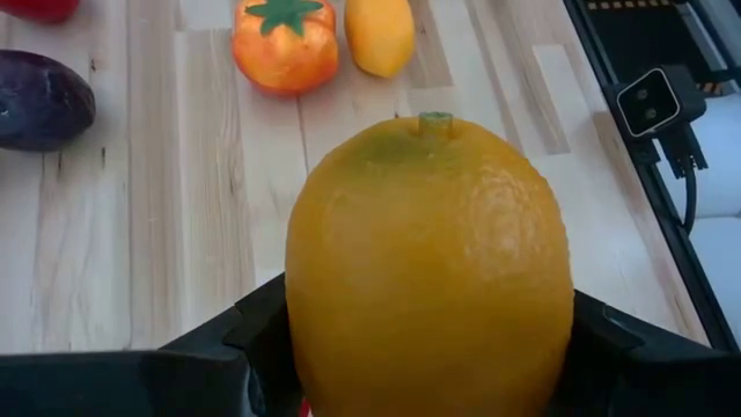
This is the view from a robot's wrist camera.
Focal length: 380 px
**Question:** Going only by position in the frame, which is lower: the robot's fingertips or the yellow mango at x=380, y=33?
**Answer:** The robot's fingertips.

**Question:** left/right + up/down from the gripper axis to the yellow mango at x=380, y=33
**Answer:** Left by 0.7 cm, up by 8.5 cm.

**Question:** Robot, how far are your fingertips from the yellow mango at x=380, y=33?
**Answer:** Roughly 21.9 cm.

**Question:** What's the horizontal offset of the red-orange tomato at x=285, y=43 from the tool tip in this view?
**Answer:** Left by 6.8 cm.

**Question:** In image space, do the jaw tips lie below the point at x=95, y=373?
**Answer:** No.

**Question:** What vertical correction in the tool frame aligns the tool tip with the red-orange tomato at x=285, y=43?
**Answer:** Up by 7.6 cm.

